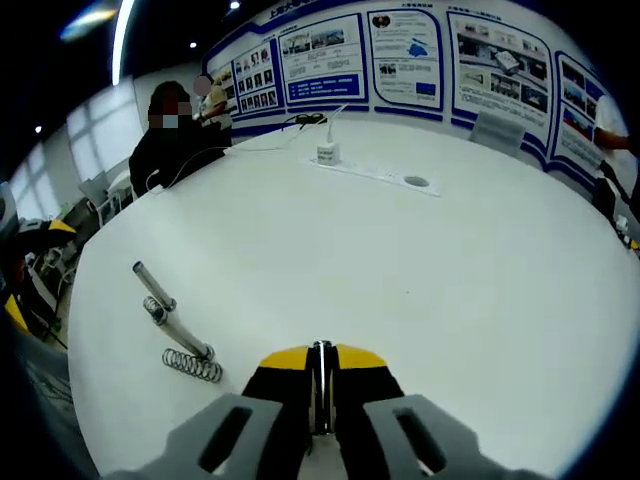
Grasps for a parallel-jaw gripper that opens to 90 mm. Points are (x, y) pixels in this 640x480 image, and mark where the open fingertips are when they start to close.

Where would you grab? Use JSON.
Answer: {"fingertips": [[168, 357], [183, 317]]}

